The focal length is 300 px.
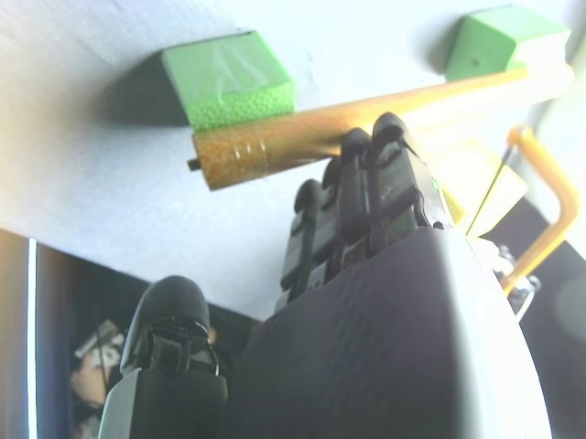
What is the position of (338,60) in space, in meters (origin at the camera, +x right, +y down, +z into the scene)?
(0.019, -0.135, 0.235)

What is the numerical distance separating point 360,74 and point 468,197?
0.618ft

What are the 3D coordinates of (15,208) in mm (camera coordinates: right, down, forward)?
(-218, -18, 215)

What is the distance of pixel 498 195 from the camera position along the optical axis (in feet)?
1.183

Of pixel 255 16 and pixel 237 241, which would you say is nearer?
pixel 255 16

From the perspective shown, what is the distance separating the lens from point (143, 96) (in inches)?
7.71

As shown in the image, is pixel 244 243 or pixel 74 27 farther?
pixel 244 243

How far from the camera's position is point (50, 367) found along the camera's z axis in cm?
41.4

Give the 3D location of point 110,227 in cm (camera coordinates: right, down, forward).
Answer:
(-17.7, -0.6, 26.3)

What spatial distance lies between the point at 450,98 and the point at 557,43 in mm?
128

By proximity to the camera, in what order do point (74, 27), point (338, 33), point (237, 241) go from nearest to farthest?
point (74, 27)
point (338, 33)
point (237, 241)

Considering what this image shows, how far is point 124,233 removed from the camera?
27.5cm

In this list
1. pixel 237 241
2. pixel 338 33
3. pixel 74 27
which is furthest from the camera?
pixel 237 241

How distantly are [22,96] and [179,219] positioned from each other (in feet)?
0.471

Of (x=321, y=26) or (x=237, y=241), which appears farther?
(x=237, y=241)

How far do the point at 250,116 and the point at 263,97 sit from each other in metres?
0.011

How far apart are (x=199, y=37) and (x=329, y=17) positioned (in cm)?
8.9

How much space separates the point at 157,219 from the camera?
0.279 m

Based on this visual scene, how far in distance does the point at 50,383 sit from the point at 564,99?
802 millimetres

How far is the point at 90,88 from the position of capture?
0.591ft

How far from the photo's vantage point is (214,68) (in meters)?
0.162

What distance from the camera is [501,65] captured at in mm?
232

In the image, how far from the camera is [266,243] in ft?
1.272
